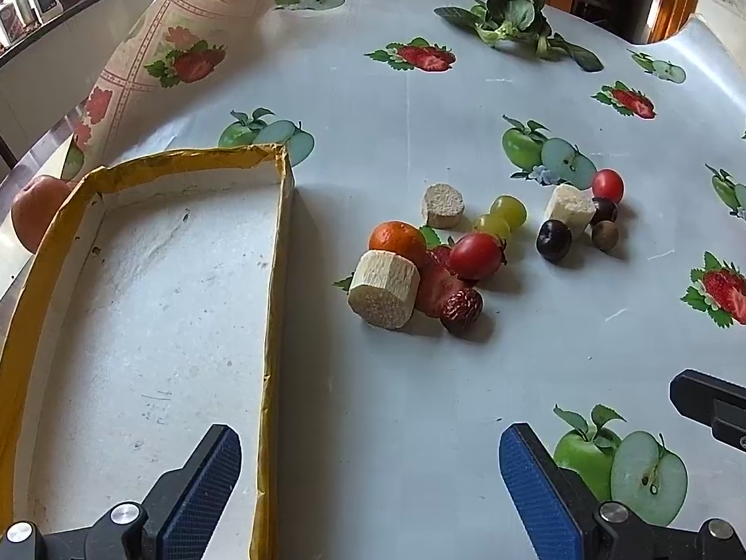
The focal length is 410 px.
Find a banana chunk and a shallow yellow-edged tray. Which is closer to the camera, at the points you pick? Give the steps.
Banana chunk: pixel (383, 288), depth ~ 21.9 cm
Shallow yellow-edged tray: pixel (144, 336), depth ~ 24.4 cm
Compare the depths: 21.9 < 24.4
Answer: banana chunk
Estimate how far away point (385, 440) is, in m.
0.208
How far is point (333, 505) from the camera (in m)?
0.190
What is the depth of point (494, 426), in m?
0.208
